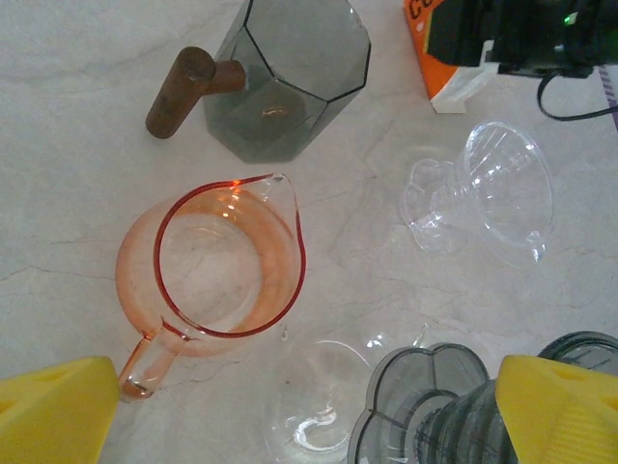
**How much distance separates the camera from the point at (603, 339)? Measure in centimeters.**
about 12.9 centimeters

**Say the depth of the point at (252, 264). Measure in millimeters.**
about 273 millimeters

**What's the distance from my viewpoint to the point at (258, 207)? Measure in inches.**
about 9.1 inches

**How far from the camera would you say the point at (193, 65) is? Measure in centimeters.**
about 18.4 centimeters

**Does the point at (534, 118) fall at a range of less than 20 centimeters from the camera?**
no

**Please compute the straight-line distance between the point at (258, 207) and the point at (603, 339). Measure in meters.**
about 0.175 meters

